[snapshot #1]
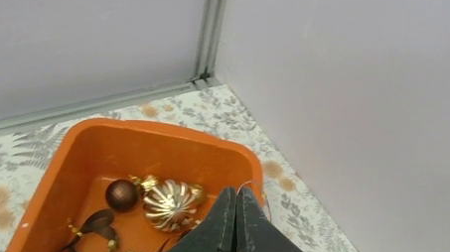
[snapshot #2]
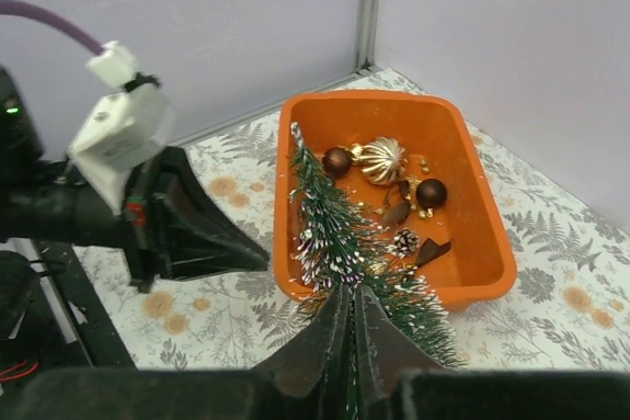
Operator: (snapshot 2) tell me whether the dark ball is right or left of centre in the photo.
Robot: right
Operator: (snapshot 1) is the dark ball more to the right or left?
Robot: left
